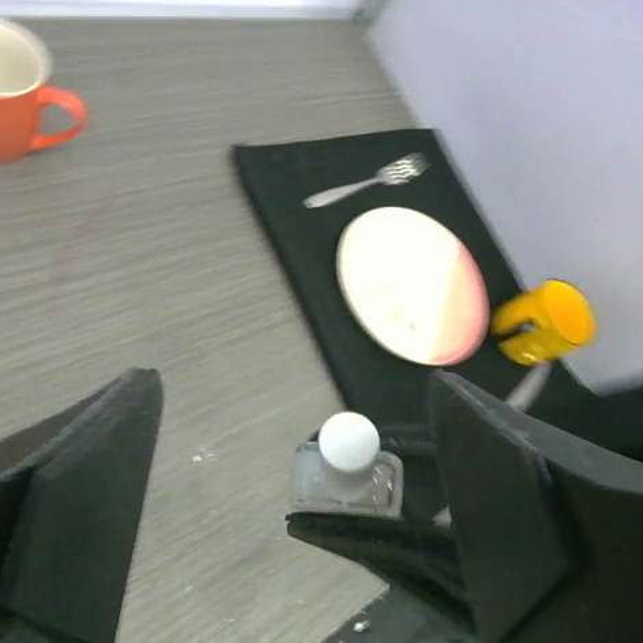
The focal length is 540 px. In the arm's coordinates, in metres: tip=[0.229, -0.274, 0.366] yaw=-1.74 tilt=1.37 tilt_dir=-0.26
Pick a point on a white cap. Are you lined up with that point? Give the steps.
White cap: at (348, 440)
Going straight down, the gripper lands at: (119, 519)
Gap right in the image: about 0.020 m
Gap up in the image: about -0.012 m (measured parallel to the ground, though from here the point appears above the landing spot)
Image right, in the arm's axes = (cos(yaw), sin(yaw)) = (cos(-1.74), sin(-1.74)) = (-0.168, -0.986)
Image up, in the arm's axes = (-sin(yaw), cos(yaw)) = (0.986, -0.168)
Move = gap right * image right + gap up * image up = 0.020 * (-0.168, -0.986) + (-0.012) * (0.986, -0.168) = (-0.015, -0.018) m
Target = tip + move = (0.229, -0.274) + (-0.015, -0.018) = (0.214, -0.292) m
Length of the move = sqrt((-0.015)^2 + (-0.018)^2) = 0.023 m
Lined up (within 0.02 m)? 0.023 >= 0.02, so no
